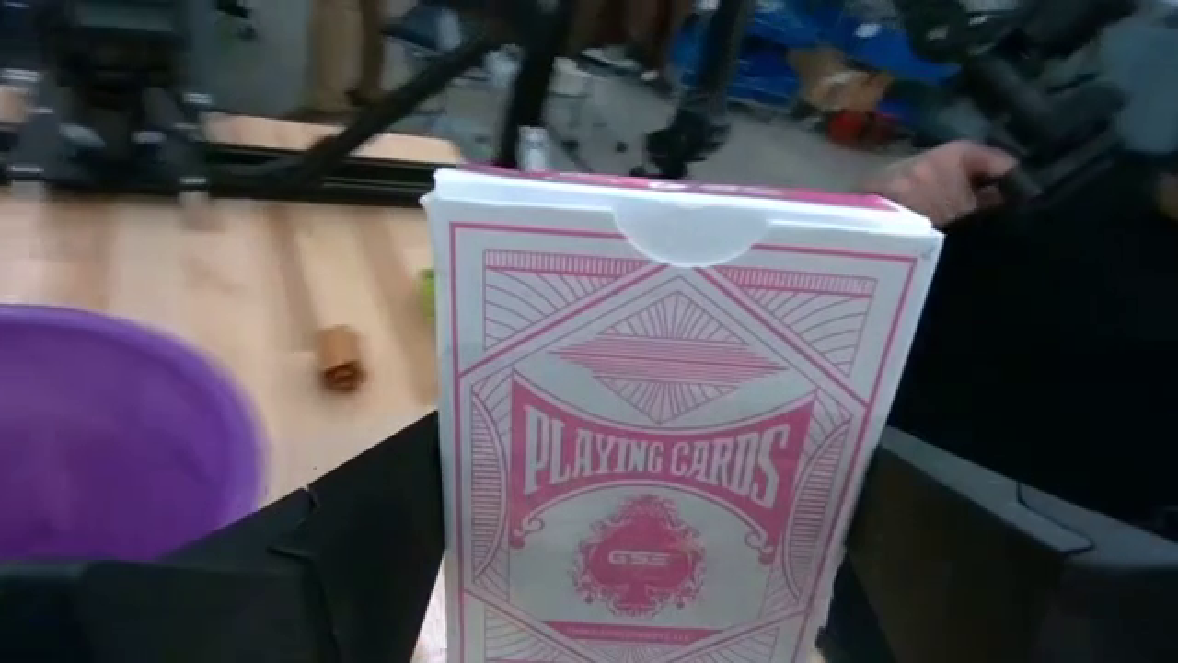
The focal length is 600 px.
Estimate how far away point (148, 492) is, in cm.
25.9
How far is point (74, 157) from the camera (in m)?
0.48
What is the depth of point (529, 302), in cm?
8.2
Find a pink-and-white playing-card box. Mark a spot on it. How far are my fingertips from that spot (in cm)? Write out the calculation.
Where the fingertips would meet: at (648, 441), depth ≈ 11.0 cm
Pink-and-white playing-card box: at (672, 424), depth ≈ 8.9 cm
Forward = object depth - fingertip depth = 8.9 - 11.0 = -2.1 cm
Right of the fingertips ≈ 0.2 cm
Down from the fingertips ≈ -0.6 cm
Straight-line distance = sqrt(forward^2 + right^2 + down^2) = sqrt((-2.1)^2 + 0.2^2 + (-0.6)^2) = 2.2 cm
